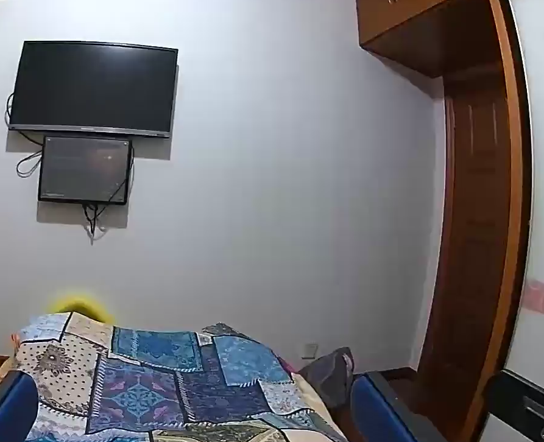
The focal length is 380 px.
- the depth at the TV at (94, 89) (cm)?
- 142.6 centimetres.
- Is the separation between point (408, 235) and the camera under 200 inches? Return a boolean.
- True
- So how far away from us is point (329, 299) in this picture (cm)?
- 201.0 centimetres.
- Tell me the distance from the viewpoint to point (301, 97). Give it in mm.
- 1899 millimetres.
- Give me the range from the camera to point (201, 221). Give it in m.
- 1.707 metres.
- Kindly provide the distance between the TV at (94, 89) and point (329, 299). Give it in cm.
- 157.9 centimetres.
